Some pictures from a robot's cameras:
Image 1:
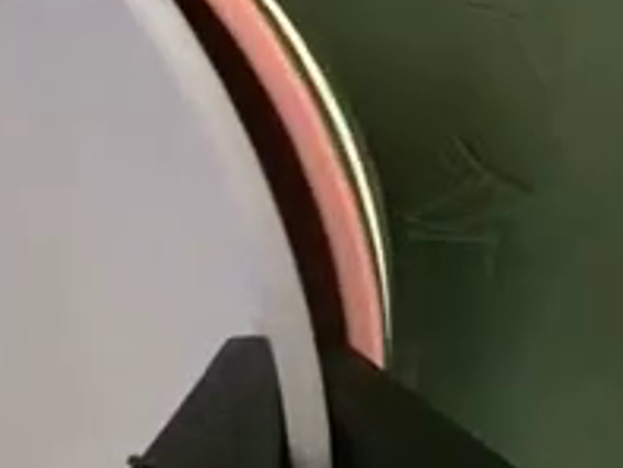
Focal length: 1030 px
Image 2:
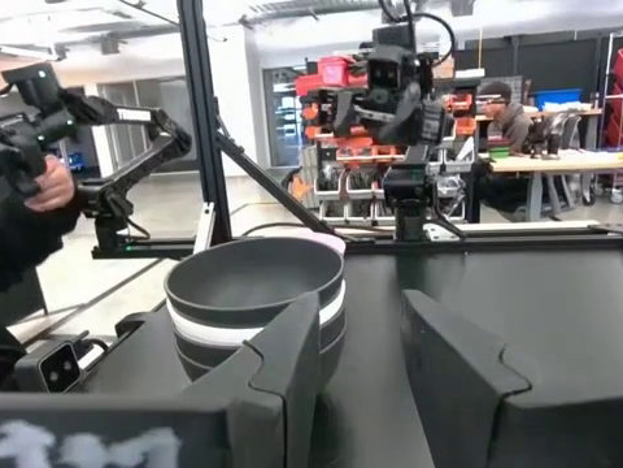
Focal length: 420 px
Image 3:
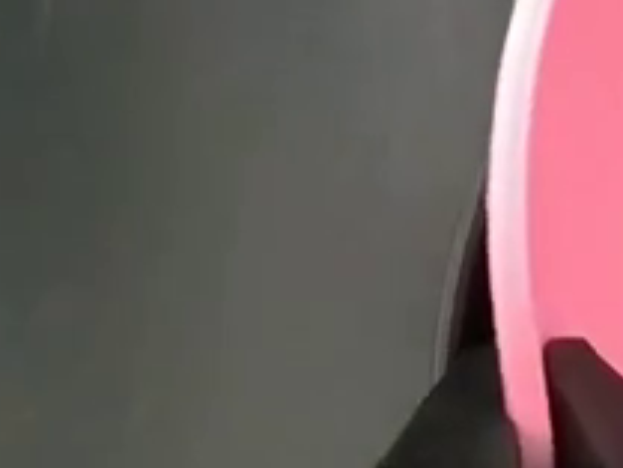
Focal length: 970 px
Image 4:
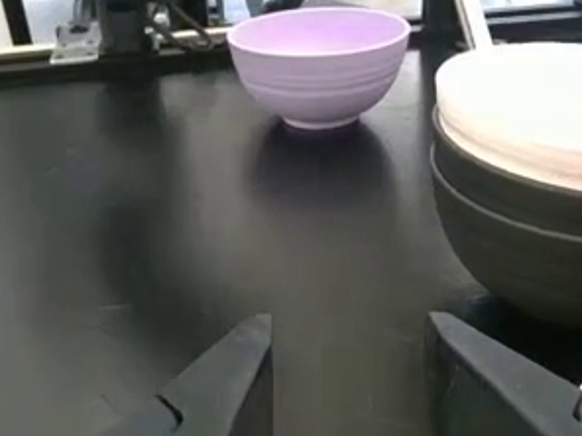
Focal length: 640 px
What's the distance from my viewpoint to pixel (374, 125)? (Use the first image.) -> 0.240 m, roughly.
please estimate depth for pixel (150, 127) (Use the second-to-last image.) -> Somewhere near 0.215 m.
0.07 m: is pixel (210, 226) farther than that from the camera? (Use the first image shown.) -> yes
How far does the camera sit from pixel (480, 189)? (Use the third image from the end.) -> Depth: 2.737 m.
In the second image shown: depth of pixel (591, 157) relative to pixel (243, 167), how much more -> By about 1.558 m.
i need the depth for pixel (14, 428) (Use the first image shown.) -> Looks like 0.126 m.
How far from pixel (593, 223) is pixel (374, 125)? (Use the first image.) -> Roughly 0.053 m in a straight line.
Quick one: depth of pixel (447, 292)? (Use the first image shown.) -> Roughly 0.243 m from the viewpoint.
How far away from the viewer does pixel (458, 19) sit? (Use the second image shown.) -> 4.205 m from the camera.
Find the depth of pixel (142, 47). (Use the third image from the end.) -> Looks like 5.006 m.
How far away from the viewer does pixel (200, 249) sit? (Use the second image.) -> Maybe 0.762 m.
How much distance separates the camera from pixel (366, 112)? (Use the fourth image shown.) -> Looks like 0.573 m.
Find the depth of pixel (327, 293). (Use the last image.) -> It's about 0.343 m away.
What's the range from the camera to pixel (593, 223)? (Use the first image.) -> 0.238 m from the camera.
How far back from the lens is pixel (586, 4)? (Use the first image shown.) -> Approximately 0.233 m.
